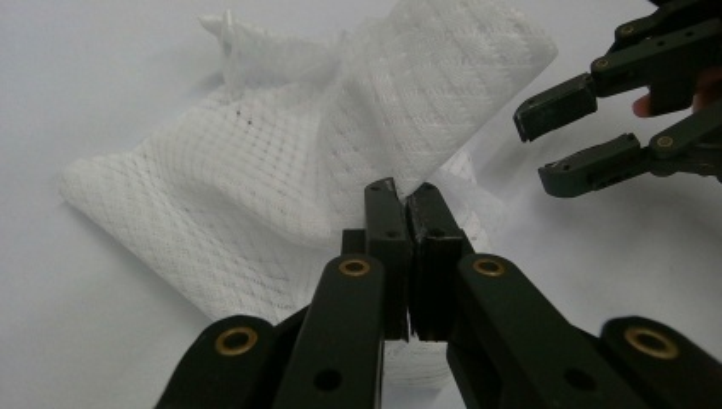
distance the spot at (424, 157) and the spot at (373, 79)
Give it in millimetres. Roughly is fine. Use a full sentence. The 3D distance between the spot at (424, 157) and the spot at (373, 79) comes to 38 mm.
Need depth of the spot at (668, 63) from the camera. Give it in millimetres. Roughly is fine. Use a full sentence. Along the camera's viewing axis, the spot at (668, 63) is 171 mm out.
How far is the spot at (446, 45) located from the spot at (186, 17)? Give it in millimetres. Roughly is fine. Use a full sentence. A straight line from the spot at (446, 45) to the spot at (186, 17) would be 174 mm long.
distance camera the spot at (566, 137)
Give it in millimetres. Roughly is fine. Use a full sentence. In camera coordinates, the spot at (566, 137) has a depth of 248 mm.
